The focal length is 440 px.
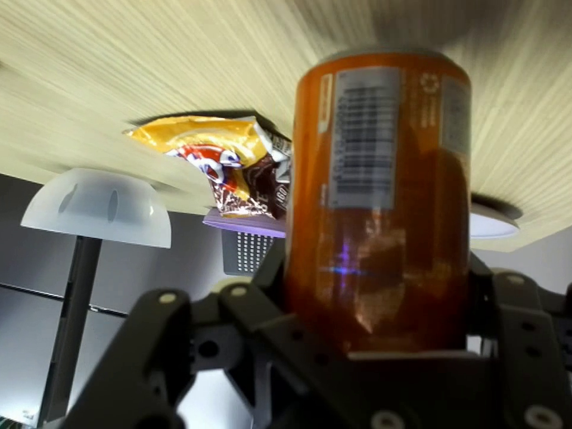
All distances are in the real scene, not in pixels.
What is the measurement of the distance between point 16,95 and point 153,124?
0.09 metres

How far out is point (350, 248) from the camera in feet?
0.39

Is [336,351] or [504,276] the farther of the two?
[504,276]

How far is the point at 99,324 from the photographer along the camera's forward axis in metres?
1.89

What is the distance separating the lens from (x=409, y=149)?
0.390 feet

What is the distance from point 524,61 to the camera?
149 mm

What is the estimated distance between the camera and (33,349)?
1.86m

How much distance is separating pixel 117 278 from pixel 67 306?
22.2 cm

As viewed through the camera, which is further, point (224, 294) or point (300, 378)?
point (224, 294)

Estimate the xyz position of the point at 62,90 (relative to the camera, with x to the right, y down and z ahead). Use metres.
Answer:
(-0.130, -0.072, 0.252)

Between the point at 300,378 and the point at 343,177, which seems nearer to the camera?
the point at 300,378

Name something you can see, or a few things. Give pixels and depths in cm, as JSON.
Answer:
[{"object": "orange soda can", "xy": [380, 137], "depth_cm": 11.9}]

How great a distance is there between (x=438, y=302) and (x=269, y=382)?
5.1 centimetres

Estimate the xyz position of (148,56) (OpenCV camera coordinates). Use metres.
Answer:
(-0.059, -0.068, 0.188)

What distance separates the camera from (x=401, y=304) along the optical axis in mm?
116

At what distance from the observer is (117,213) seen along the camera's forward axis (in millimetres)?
520

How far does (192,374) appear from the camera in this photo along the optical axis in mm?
118

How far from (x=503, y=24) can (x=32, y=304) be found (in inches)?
84.15
